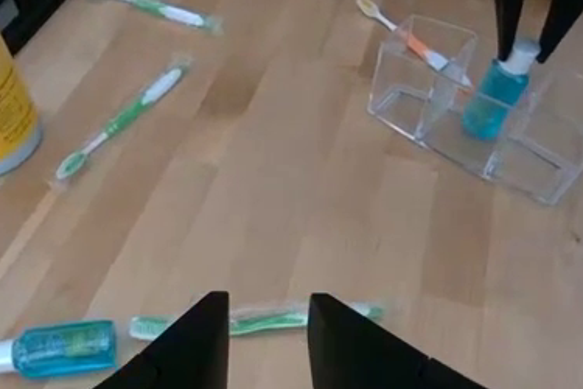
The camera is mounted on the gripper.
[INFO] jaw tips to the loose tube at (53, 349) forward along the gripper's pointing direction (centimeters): 20
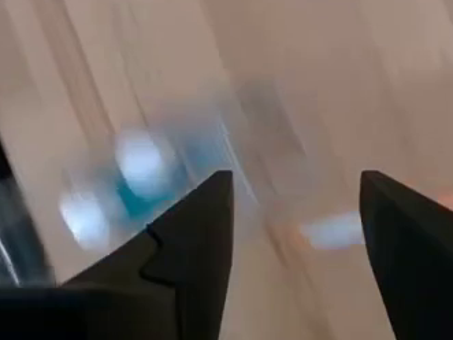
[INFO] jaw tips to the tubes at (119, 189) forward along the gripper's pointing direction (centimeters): 18
